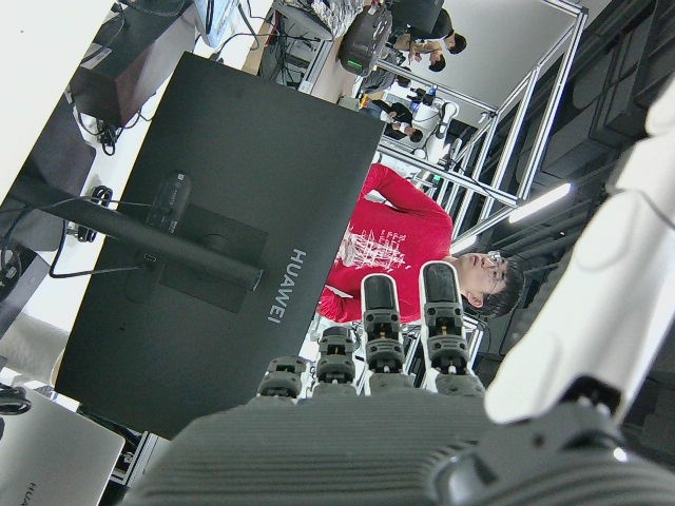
In this image, the depth of the point at x=41, y=280 is roughly 732 millimeters.
Between the point at x=326, y=249 and the point at x=570, y=378, the one that lies farther from the camera is the point at x=326, y=249.
Relative to the point at x=574, y=391, the point at x=120, y=311 is further back by 601 millimeters.
The distance between the lens and the point at x=585, y=276 is 98 millimeters.
